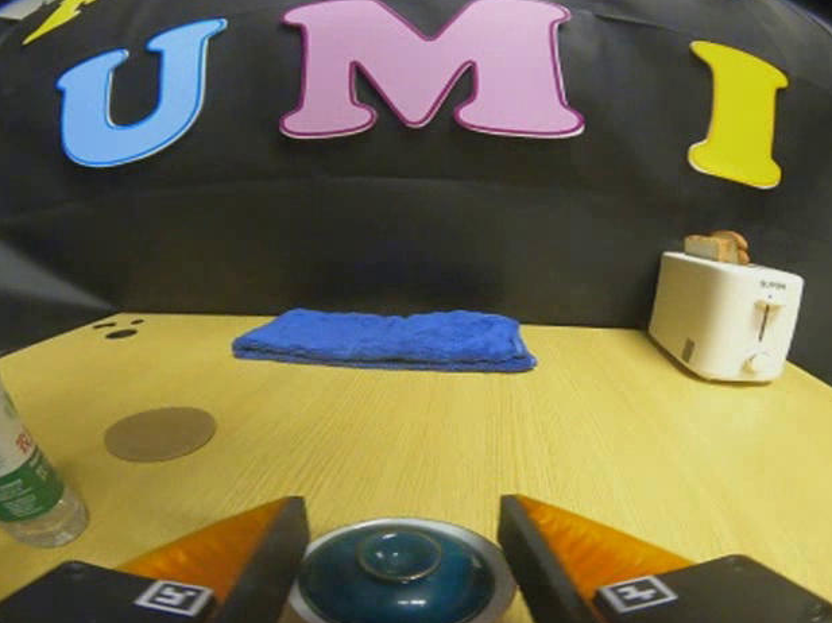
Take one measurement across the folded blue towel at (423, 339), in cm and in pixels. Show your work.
Actual size ~ 32.4 cm
Endpoints: (240, 336), (525, 342)
Apparent size = sqrt((525 - 240)**2 + (342 - 336)**2) = 285 px
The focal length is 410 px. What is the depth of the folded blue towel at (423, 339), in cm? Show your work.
Distance from the camera = focal length * actual size / apparent size = 410 * 32.4 / 285 = 46.6 cm
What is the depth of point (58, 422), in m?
0.293
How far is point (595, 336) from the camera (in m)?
0.515
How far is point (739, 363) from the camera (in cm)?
33.9
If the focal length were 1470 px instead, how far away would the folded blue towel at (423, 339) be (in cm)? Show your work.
Distance from the camera = focal length * actual size / apparent size = 1470 * 32.4 / 285 = 167.1 cm
